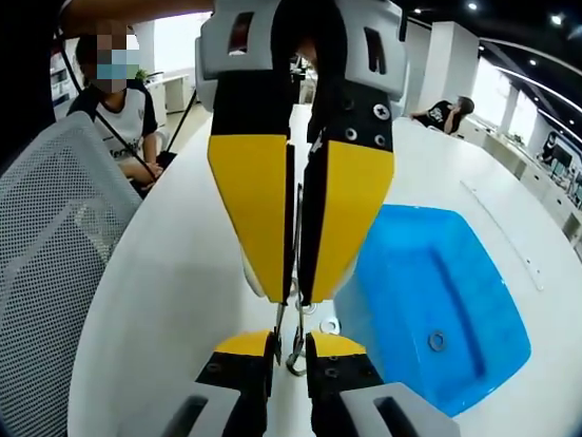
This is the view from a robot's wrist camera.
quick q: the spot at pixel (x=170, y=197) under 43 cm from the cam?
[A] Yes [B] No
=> A
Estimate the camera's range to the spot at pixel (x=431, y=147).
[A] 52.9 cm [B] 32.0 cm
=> A
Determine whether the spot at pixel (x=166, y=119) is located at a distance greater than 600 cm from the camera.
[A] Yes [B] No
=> B
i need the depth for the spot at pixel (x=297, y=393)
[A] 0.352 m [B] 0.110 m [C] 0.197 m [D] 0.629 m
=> B
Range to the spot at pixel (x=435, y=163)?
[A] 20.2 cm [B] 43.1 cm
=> B
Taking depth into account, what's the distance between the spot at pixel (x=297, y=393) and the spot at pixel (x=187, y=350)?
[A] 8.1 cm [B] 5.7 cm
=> A
